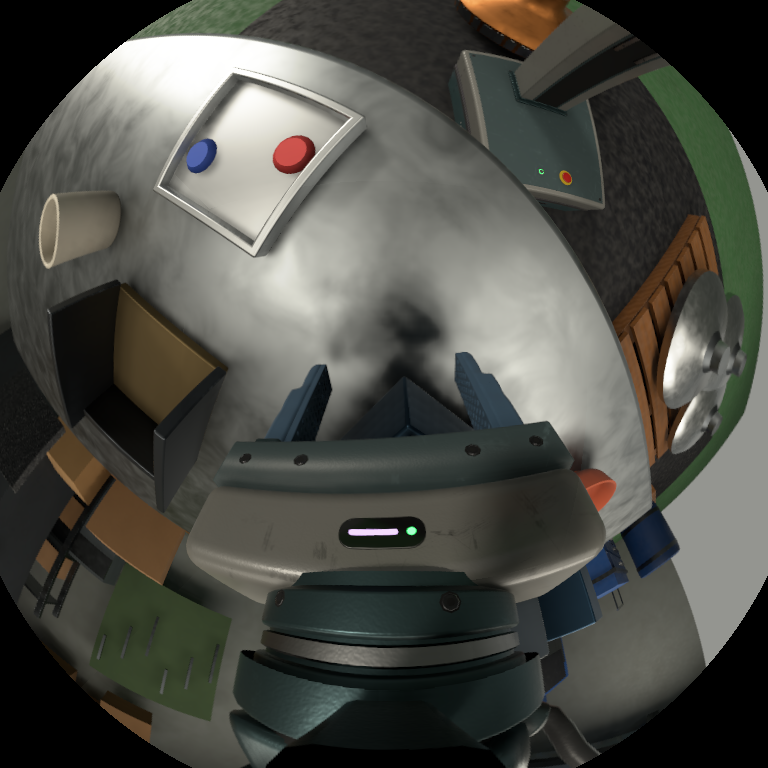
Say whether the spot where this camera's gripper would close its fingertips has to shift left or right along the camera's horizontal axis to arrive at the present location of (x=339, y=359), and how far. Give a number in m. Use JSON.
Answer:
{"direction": "left", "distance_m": 0.037}

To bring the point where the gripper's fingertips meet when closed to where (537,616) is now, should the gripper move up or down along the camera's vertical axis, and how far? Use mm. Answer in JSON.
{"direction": "down", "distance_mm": 116}

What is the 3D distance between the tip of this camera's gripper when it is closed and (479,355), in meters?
0.069

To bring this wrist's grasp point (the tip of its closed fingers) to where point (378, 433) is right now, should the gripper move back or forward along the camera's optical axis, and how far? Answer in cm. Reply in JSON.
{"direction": "back", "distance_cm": 2.2}

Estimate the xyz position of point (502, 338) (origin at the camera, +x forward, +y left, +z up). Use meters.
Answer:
(0.174, -0.087, 0.033)

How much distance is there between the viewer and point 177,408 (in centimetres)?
12.6

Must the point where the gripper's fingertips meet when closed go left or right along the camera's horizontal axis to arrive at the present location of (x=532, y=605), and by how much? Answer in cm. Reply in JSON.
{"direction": "right", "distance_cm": 6.4}

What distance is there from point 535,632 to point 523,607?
1.6cm

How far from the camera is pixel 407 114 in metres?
0.097

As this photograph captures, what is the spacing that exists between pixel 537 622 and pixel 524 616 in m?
0.014

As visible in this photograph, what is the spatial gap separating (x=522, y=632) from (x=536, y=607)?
24mm

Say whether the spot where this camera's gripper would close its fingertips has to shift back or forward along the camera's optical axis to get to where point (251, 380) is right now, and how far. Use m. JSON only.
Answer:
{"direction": "forward", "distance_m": 0.034}

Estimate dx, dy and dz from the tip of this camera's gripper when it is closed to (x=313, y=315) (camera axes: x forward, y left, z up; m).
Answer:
(0.006, 0.053, 0.039)

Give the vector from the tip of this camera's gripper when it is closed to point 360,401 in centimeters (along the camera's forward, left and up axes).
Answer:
(4.1, 2.3, -2.2)

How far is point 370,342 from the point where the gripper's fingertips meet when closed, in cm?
3.0

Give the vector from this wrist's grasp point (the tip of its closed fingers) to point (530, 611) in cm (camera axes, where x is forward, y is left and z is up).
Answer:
(-9.3, -6.1, -11.0)

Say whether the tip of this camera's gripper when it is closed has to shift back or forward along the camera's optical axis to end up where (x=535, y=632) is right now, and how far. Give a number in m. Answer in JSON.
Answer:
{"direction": "back", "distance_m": 0.103}

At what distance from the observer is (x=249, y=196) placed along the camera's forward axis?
11.9 cm

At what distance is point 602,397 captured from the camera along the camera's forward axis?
19.8 cm

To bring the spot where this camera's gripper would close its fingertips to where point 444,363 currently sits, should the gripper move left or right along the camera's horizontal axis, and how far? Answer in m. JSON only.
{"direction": "right", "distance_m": 0.040}
